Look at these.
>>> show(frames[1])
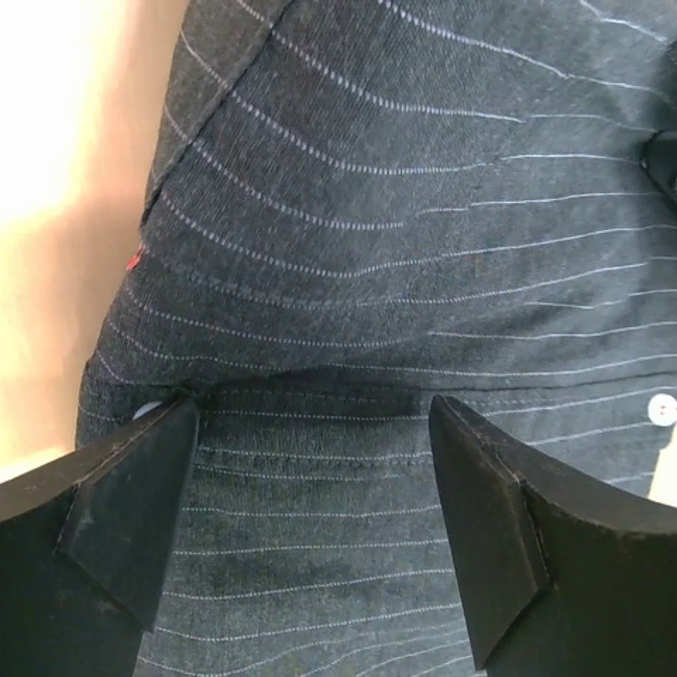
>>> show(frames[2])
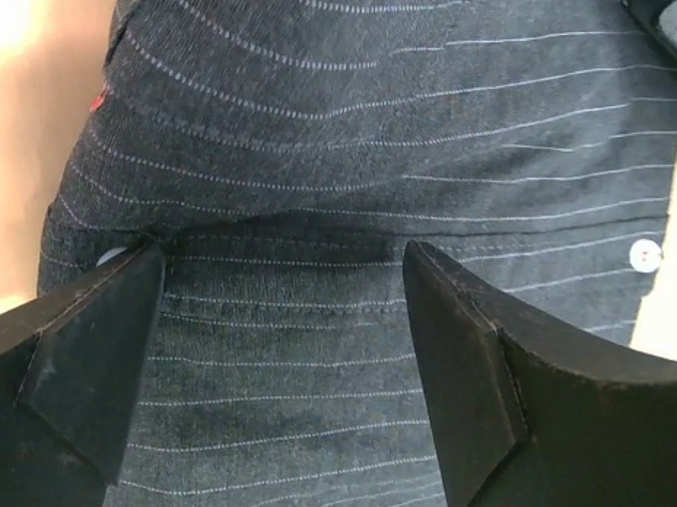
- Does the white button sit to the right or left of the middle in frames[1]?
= right
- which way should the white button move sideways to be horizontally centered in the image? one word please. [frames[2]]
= left
